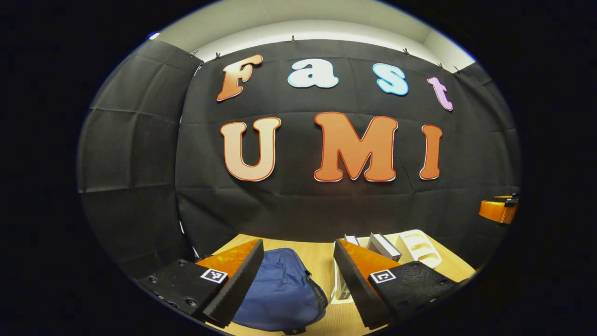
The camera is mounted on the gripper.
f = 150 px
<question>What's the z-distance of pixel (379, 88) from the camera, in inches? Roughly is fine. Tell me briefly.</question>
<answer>Measured from the camera, pixel (379, 88) is 20 in away.</answer>
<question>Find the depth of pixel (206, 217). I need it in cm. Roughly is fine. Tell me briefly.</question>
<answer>Pixel (206, 217) lies at roughly 71 cm from the camera.</answer>
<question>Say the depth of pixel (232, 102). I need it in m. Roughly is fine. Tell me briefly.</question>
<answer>In camera coordinates, pixel (232, 102) has a depth of 0.64 m.</answer>
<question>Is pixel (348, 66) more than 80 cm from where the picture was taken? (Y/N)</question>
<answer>N</answer>
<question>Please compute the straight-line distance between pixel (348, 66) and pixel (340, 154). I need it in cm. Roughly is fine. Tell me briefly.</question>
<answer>The segment joining pixel (348, 66) and pixel (340, 154) has a length of 49 cm.</answer>
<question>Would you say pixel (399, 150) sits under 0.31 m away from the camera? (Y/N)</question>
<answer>N</answer>
